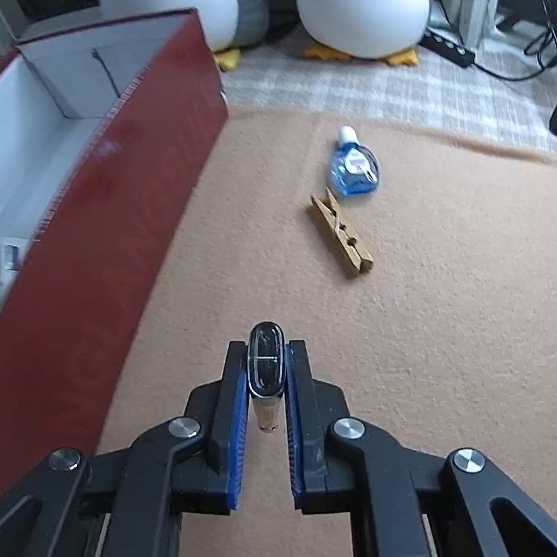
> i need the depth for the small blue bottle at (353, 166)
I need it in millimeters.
241 millimeters, roughly.
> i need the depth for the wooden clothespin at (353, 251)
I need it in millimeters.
219 millimeters, roughly.
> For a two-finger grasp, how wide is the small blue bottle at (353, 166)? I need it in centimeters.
Around 3.0 centimeters across.
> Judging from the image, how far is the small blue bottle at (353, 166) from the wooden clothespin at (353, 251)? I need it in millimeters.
It's about 59 millimeters.
